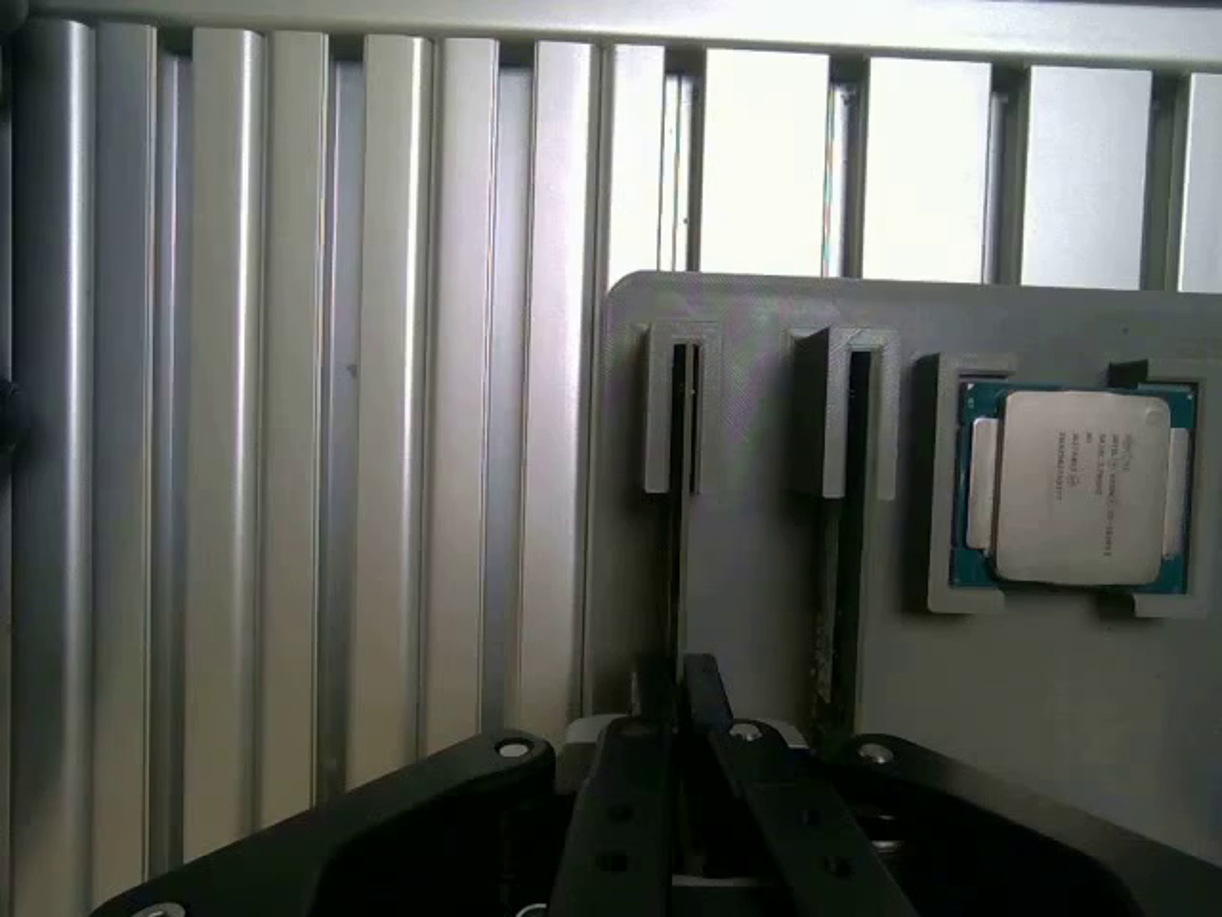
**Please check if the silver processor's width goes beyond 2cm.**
yes

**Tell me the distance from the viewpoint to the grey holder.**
17.7cm

